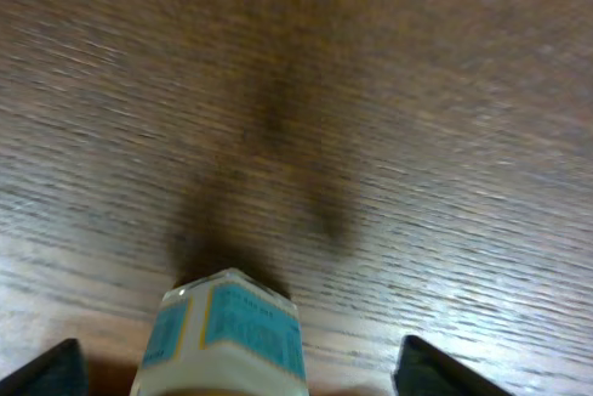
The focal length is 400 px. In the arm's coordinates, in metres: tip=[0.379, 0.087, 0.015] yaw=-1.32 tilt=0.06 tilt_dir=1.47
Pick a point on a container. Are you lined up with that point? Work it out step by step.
Container: at (221, 375)
Going straight down, the gripper lands at: (248, 297)
Offset right in the image ≈ -0.004 m
Offset up in the image ≈ 0.009 m (measured parallel to the ground, though from here the point appears below the landing spot)
Image right, in the arm's axes = (cos(yaw), sin(yaw)) = (cos(-1.32), sin(-1.32)) = (0.248, -0.969)
Image up, in the arm's axes = (-sin(yaw), cos(yaw)) = (0.969, 0.248)
Move = offset right × image right + offset up × image up = -0.004 × (0.248, -0.969) + 0.009 × (0.969, 0.248) = (0.008, 0.006) m
New position = tip + move = (0.379, 0.087) + (0.008, 0.006) = (0.387, 0.093) m
Length of the move = √(0.008² + 0.006²) = 0.010 m
Lined up (within 0.02 m)? 0.010 < 0.02, so yes
